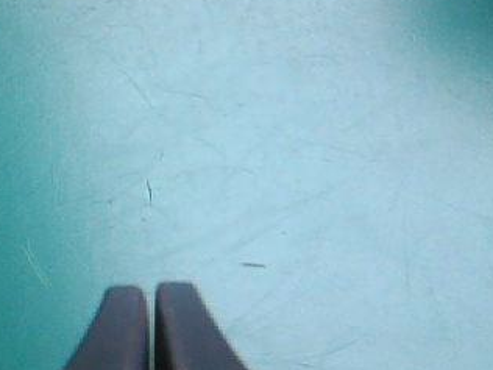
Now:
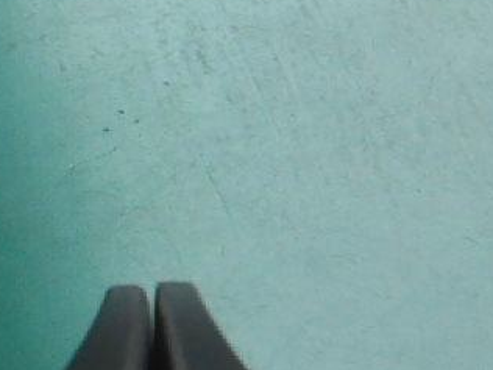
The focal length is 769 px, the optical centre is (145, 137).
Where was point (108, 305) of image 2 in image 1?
on the gripper
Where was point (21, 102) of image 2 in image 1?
out of view
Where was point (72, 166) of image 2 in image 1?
out of view
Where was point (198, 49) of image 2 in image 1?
out of view
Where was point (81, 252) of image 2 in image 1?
[50, 46]
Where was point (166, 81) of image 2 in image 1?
out of view
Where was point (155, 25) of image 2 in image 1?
out of view
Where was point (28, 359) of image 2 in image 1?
out of view
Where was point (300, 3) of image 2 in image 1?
out of view
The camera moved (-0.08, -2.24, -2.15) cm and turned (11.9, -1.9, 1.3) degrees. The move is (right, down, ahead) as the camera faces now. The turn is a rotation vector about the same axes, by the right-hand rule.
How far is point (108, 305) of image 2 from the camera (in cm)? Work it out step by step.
Match in image 1: it moves with the camera, so can't triangulate
Estimated depth ~ 10.5 cm
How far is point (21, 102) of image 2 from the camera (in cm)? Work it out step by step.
Match in image 1: out of view, so can't triangulate
Estimated depth ~ 40.8 cm
